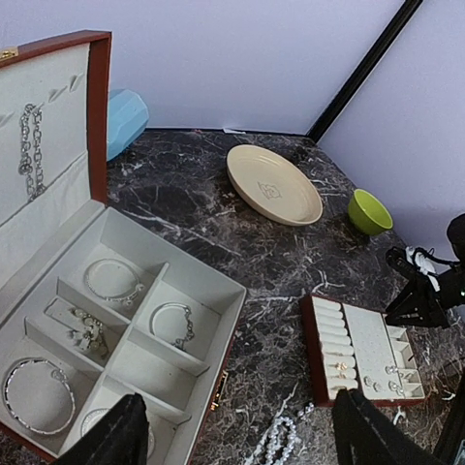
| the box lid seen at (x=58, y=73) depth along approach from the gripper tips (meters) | 0.166 |
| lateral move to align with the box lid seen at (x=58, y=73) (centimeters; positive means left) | +13.1 |
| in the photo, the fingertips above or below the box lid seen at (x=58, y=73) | below |
